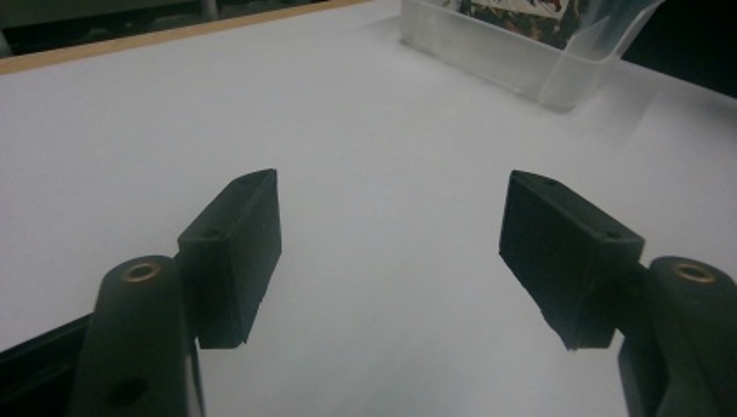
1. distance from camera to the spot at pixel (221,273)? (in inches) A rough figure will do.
3 inches
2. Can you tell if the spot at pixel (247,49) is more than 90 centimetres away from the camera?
No
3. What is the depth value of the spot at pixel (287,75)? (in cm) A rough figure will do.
35 centimetres
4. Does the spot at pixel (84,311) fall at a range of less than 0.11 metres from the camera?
No
